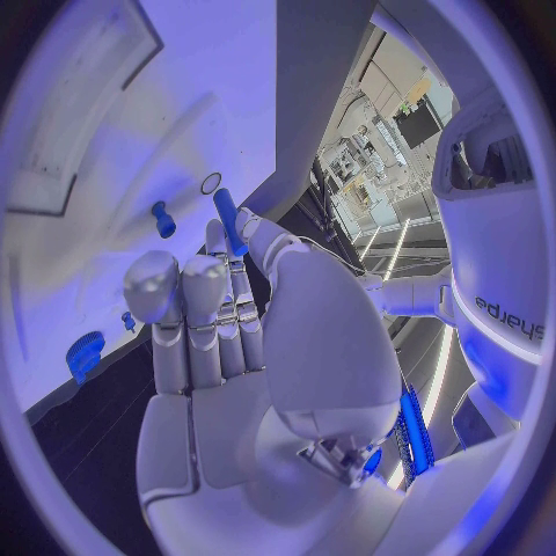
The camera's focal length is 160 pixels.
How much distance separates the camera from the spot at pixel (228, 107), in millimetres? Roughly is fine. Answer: around 81 mm
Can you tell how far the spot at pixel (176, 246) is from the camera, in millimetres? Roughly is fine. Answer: around 165 mm
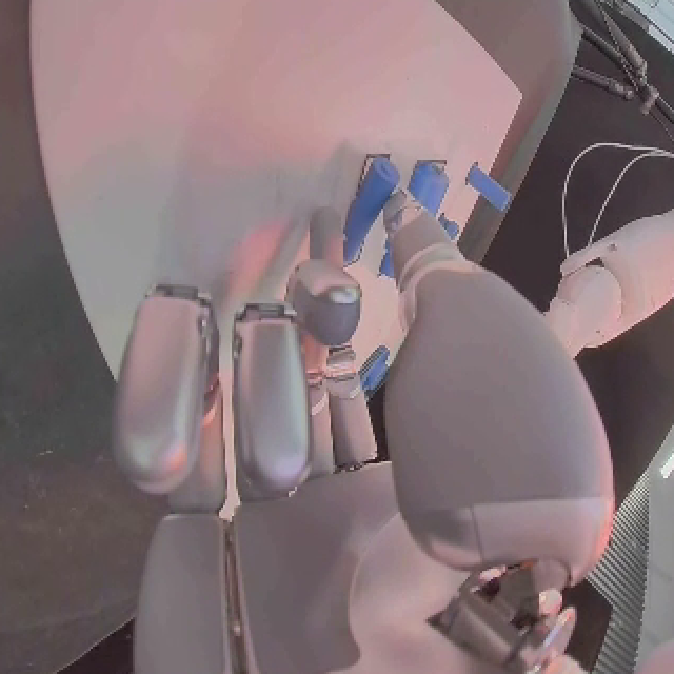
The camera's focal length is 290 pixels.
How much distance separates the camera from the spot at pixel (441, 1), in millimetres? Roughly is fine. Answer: around 94 mm
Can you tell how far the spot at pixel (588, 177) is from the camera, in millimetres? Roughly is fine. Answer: around 469 mm
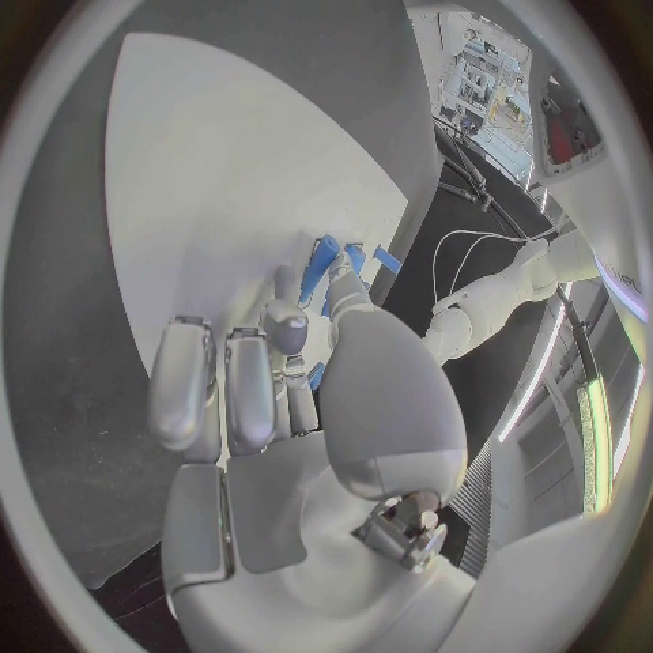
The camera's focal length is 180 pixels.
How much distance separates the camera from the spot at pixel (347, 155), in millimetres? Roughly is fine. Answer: around 118 mm
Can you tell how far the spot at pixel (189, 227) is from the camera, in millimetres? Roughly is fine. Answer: around 64 mm
